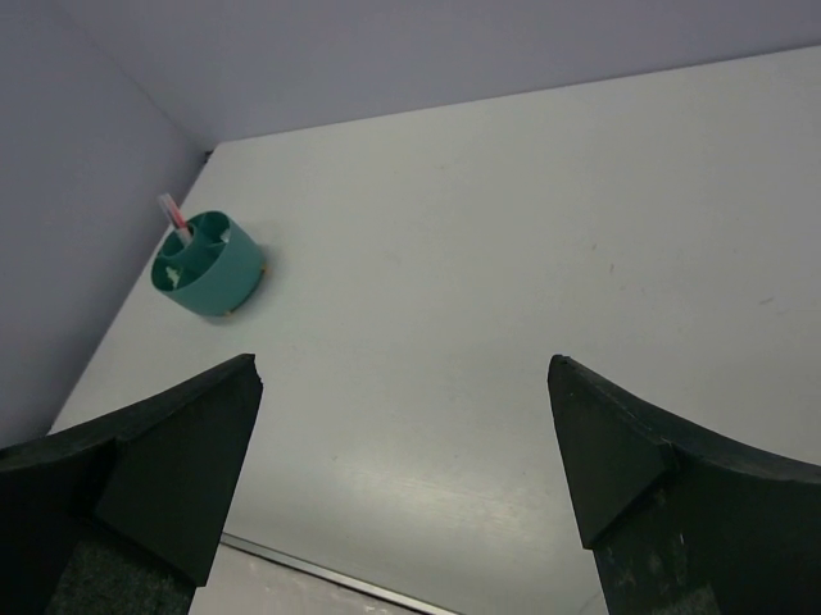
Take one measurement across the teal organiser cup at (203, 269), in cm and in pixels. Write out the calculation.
True span: about 13.3 cm
Endpoints: (173, 300), (242, 231)
Apparent span = sqrt((242 - 173)^2 + (300 - 231)^2) = 98 px
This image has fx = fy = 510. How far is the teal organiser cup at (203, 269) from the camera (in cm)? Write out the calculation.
Depth = focal length * true span / apparent span = 510 * 13.3 / 98 = 69.2 cm
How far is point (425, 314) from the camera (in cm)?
61.6
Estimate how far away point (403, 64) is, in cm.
79.0
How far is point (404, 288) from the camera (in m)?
0.65
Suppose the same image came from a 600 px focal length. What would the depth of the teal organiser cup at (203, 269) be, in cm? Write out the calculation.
Depth = focal length * true span / apparent span = 600 * 13.3 / 98 = 81.4 cm
